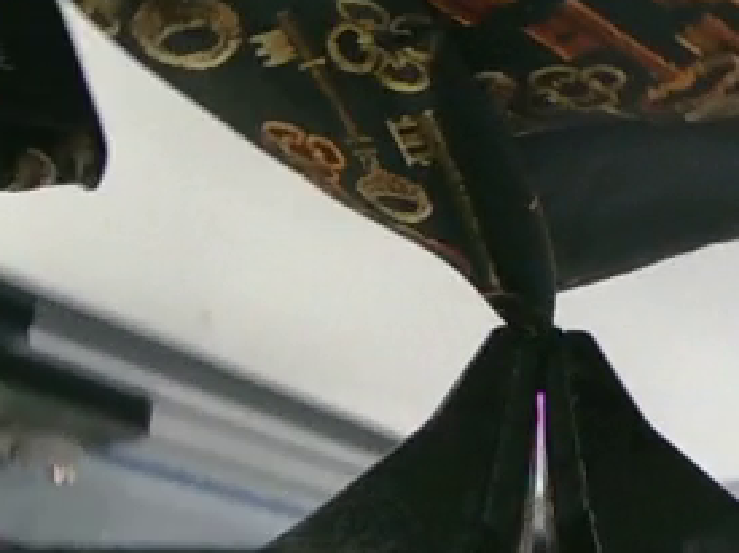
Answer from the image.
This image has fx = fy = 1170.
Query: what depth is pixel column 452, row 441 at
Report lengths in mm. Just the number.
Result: 100
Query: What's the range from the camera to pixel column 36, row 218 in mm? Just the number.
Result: 234
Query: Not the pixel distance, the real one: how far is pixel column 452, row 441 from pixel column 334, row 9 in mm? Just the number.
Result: 75
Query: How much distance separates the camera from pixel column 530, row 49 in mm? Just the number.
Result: 159
